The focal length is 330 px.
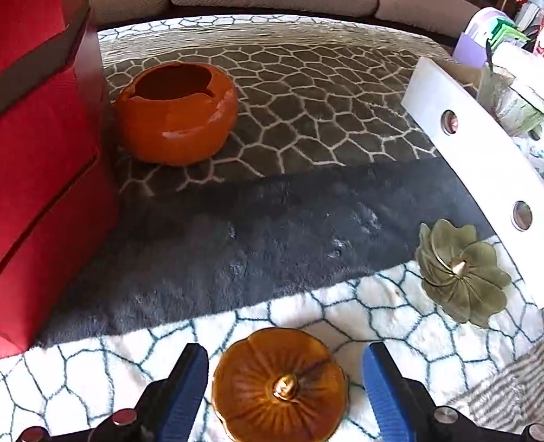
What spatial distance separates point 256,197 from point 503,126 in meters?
0.286

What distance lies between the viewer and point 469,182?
0.260m

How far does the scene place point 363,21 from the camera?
3.025 feet

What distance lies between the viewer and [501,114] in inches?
11.31

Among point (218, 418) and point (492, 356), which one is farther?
point (492, 356)

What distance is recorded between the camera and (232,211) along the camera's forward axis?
219 mm

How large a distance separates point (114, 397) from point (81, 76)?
161 mm

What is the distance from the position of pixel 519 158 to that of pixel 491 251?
0.255ft

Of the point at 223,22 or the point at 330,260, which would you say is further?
the point at 223,22

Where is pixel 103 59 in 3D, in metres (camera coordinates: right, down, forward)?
(-0.209, -0.208, 0.347)

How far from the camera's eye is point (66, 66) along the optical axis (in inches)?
4.56

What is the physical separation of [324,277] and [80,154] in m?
0.153

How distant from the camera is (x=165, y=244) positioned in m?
0.199

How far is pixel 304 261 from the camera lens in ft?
0.659

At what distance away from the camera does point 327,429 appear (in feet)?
0.431

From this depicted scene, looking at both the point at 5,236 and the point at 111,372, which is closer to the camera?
the point at 5,236

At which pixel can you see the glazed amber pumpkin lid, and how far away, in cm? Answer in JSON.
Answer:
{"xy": [280, 392], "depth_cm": 13.5}

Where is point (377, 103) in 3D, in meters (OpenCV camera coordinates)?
(0.109, -0.127, 0.327)
